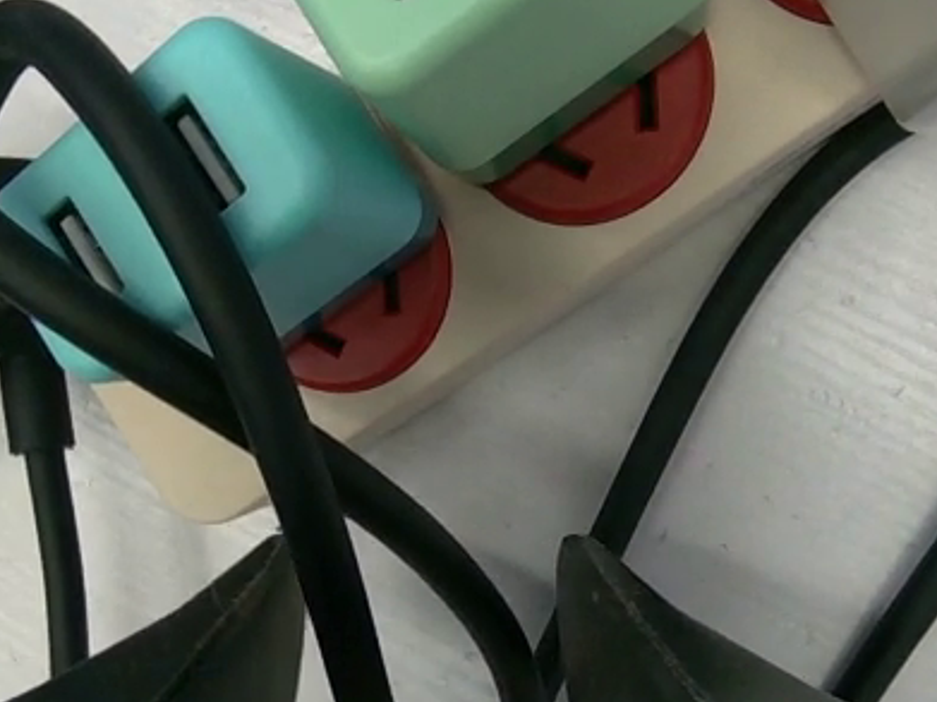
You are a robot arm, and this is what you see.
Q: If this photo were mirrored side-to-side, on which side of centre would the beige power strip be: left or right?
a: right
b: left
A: b
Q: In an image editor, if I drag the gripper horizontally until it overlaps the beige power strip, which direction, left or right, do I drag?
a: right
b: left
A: a
